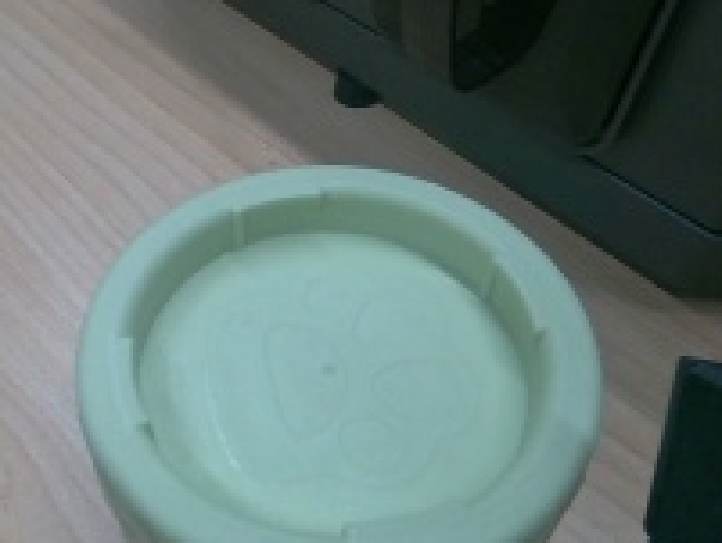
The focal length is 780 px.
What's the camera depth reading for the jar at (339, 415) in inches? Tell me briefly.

4.8 inches or so.

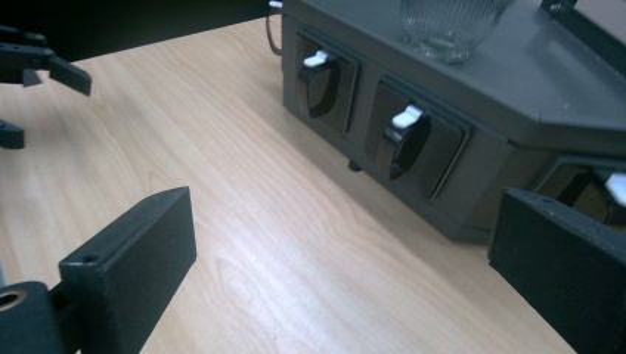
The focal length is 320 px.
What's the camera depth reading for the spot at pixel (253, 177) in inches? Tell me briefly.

12.9 inches or so.

